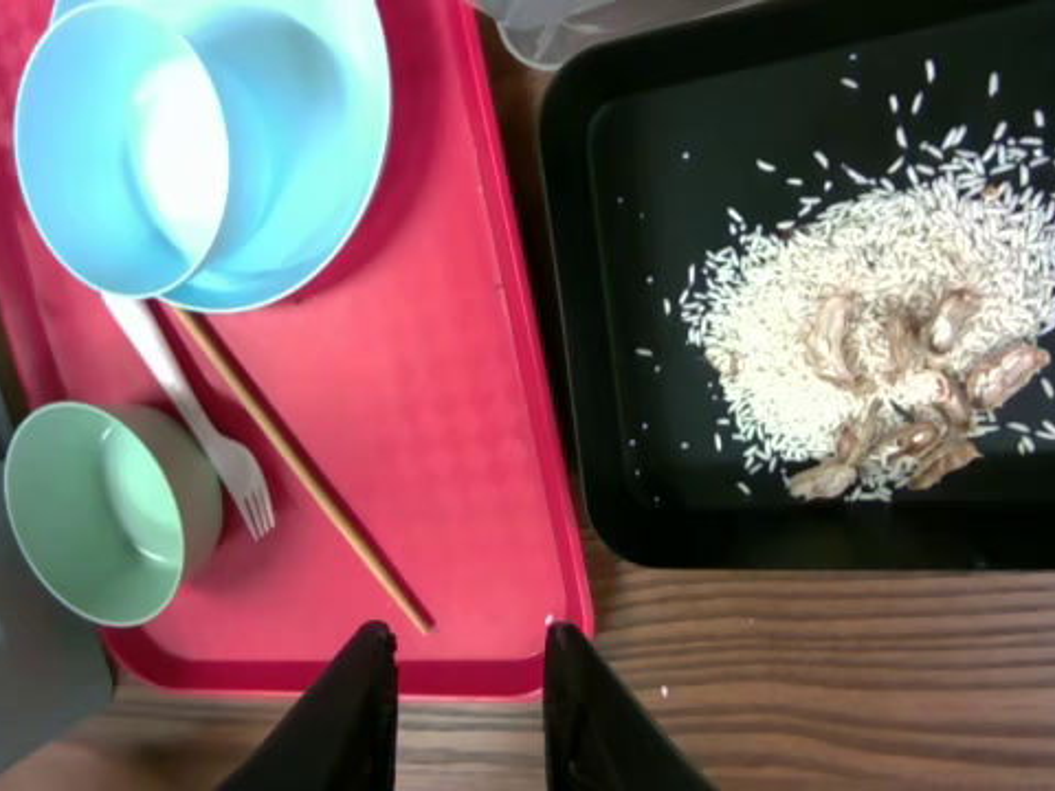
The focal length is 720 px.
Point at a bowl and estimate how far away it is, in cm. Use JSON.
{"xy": [110, 475], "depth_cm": 40.7}
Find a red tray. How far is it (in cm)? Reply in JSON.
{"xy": [418, 416], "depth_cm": 33.2}
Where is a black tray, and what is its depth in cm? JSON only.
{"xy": [717, 88], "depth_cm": 26.0}
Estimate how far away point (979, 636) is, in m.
0.269
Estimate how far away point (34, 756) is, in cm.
49.5
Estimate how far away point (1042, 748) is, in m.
0.269
